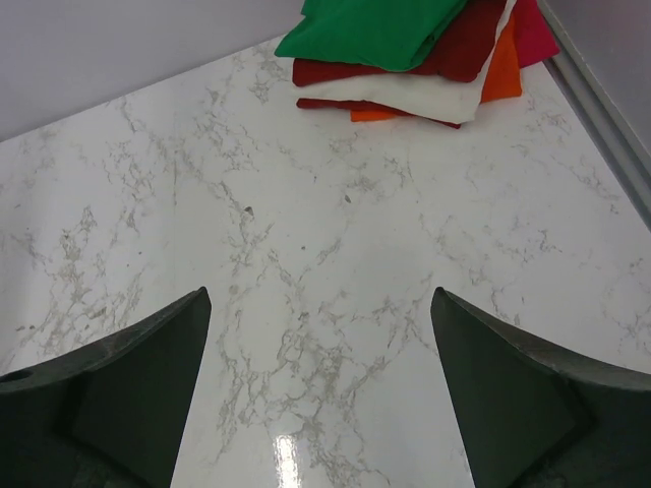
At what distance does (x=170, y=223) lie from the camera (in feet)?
1.78

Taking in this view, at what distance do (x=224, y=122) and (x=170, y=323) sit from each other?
1.766ft

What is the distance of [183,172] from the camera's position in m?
0.58

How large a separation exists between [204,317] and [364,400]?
0.28 meters

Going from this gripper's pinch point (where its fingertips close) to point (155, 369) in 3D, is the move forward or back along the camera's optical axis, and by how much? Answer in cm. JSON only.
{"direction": "back", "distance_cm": 4.6}

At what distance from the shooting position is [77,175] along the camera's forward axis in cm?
63.9

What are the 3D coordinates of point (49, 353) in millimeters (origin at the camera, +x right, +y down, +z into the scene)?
(-355, 140, 508)

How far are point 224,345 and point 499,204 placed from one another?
342mm

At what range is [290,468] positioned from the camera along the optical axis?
37.7 cm

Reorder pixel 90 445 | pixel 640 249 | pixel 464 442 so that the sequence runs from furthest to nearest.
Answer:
1. pixel 640 249
2. pixel 464 442
3. pixel 90 445

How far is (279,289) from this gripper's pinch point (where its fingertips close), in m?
0.31

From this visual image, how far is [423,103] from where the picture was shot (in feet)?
1.47

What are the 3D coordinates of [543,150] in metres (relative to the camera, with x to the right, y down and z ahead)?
(0.246, -0.105, 0.441)

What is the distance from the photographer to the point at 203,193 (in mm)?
549

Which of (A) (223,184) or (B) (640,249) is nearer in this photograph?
(B) (640,249)

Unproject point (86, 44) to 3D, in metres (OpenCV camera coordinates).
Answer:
(-0.367, -0.311, 0.609)

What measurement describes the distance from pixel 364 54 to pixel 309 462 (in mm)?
410

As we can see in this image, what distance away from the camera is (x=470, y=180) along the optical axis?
45.0cm

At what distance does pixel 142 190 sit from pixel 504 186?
48.9 centimetres

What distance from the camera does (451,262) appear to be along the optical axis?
417mm

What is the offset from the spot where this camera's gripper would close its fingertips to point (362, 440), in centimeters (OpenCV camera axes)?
(3.8, 16.3, 22.1)

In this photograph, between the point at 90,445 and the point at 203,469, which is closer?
the point at 90,445

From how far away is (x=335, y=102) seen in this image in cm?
53.0

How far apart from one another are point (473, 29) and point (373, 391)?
15.06 inches

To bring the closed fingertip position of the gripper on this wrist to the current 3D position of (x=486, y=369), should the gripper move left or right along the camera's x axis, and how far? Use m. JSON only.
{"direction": "right", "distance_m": 0.043}

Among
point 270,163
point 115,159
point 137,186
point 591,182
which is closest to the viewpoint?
point 591,182

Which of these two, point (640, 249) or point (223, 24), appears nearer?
point (640, 249)
